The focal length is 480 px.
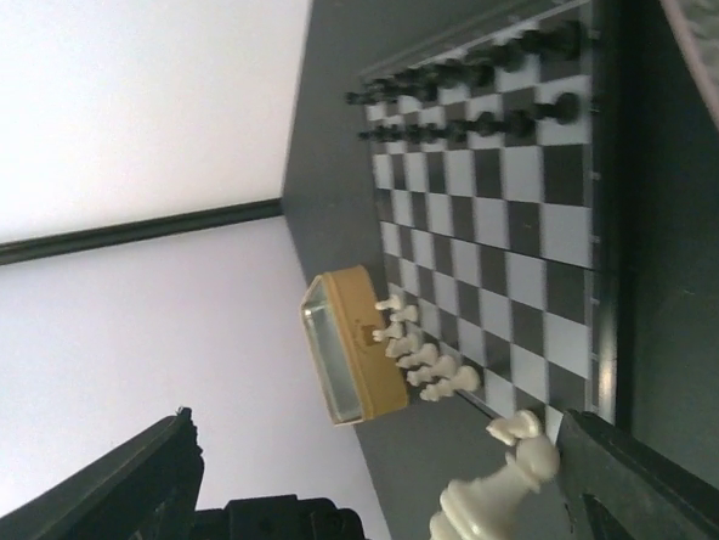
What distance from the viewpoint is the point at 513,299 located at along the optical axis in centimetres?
30.6

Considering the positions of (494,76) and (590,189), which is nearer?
(590,189)

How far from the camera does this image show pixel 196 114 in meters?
0.73

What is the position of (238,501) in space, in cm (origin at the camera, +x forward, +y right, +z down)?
(17.8, -4.5, 8.7)

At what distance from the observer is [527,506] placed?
367 mm

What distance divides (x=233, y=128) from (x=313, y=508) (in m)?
0.70

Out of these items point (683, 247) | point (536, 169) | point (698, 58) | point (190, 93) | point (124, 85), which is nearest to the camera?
point (698, 58)

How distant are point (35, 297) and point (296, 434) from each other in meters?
0.53

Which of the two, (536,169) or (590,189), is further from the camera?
(536,169)

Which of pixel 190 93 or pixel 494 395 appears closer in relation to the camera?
pixel 494 395

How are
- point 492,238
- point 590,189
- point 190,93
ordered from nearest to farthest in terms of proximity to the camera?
point 590,189 → point 492,238 → point 190,93

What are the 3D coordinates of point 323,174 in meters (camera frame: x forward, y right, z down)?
(0.664, -0.050, -0.133)

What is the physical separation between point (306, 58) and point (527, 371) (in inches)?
19.76

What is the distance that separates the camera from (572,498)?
0.283 ft

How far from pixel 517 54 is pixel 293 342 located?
29.29 inches

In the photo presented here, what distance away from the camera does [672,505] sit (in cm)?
5.8

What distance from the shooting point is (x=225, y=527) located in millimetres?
169

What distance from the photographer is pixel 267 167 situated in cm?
90.6

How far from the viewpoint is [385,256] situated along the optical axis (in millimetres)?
484

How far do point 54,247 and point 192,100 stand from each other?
415 mm

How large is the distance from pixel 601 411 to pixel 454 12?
26.8cm

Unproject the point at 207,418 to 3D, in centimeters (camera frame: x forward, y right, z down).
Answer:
(82.6, -26.5, 25.9)

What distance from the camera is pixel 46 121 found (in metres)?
0.64
